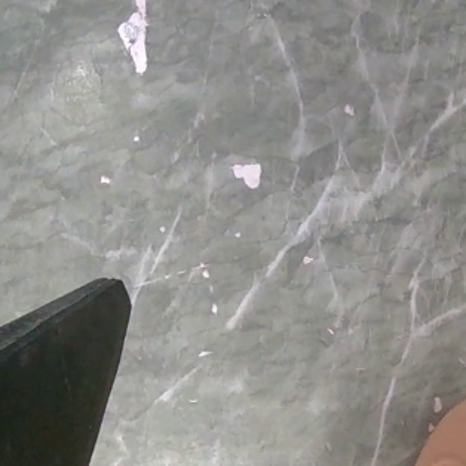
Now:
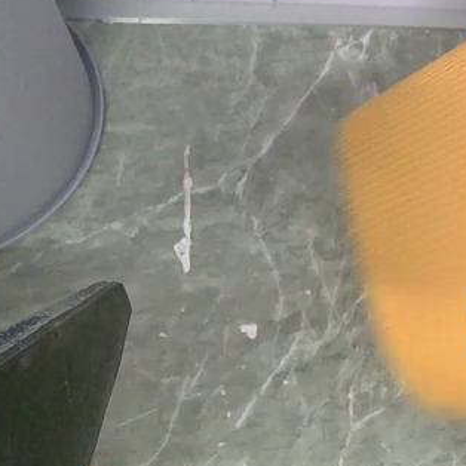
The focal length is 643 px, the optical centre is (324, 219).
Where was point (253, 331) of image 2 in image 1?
[254, 176]
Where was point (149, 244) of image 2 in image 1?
[75, 24]
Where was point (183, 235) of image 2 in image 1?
[133, 8]
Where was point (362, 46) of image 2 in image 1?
out of view
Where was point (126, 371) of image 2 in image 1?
[50, 239]
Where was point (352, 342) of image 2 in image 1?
[421, 196]
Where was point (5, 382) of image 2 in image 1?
on the gripper
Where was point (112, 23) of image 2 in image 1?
out of view
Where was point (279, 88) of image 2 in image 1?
out of view
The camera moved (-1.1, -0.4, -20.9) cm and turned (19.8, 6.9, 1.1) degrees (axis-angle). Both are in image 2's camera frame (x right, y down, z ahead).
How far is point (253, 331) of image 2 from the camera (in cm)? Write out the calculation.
In image 1: (254, 176)
Lens distortion: small
Without the rotation = (254, 176) rotated by (-19.8, -6.9, -1.1) degrees = (170, 407)
Shift in x = 170 − 253 = -83 px
Pixels from centre = 170 − 324 = -154 px
Depth = (focal length × move right − pixels from centre × move ahead) ÷ shift = (643 × (-1.1) − (-154) × (-20.9)) ÷ (-83) = (-707.3 − 3218.6) ÷ (-83) = -3925.9 ÷ (-83) = 47.3 cm
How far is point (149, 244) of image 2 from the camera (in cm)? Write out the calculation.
In image 1: (75, 24)
Lens distortion: small
Without the rotation = (75, 24) rotated by (-19.8, -6.9, -1.1) degrees = (-8, 253)
Shift in x = -8 − 149 = -157 px
Pixels from centre = -8 − 324 = -332 px
Depth = (focal length × move right − pixels from centre × move ahead) ÷ shift = (643 × (-1.1) − (-332) × (-20.9)) ÷ (-157) = (-707.3 − 6938.8) ÷ (-157) = -7646.1 ÷ (-157) = 48.7 cm
